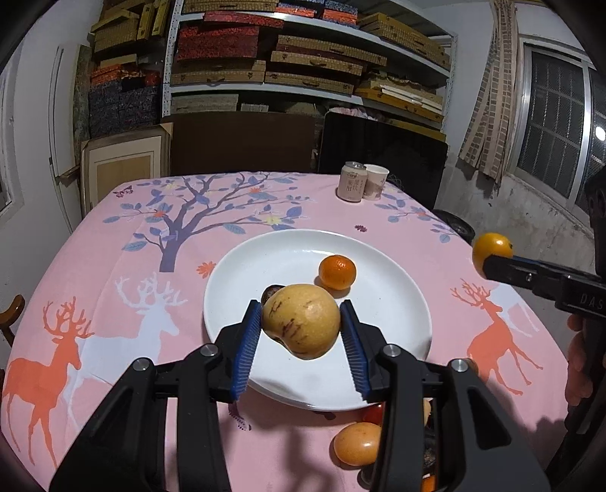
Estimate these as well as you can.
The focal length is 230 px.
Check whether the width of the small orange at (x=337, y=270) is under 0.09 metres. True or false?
true
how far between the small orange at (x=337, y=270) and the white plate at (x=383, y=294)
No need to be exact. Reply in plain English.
The distance is about 0.08 metres.
